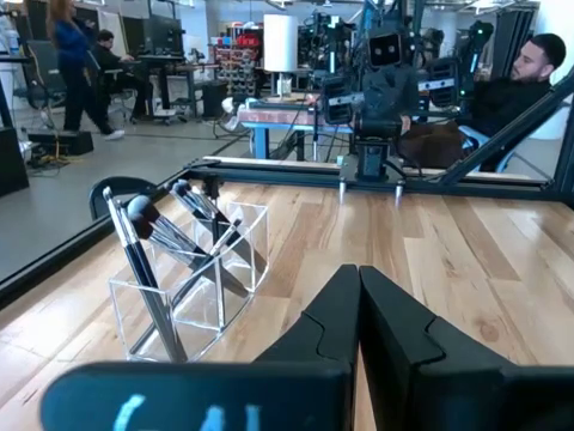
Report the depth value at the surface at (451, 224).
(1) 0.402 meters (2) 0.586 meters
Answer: 2
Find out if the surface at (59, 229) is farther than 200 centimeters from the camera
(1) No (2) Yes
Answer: 2
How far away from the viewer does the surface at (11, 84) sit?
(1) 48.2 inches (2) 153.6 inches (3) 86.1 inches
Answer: 2
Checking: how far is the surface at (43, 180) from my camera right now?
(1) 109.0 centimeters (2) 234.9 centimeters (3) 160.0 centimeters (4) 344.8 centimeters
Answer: 4
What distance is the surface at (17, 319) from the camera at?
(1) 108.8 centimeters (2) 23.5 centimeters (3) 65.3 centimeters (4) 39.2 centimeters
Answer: 4
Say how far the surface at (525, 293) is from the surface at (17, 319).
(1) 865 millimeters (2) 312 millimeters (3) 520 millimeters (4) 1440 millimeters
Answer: 3
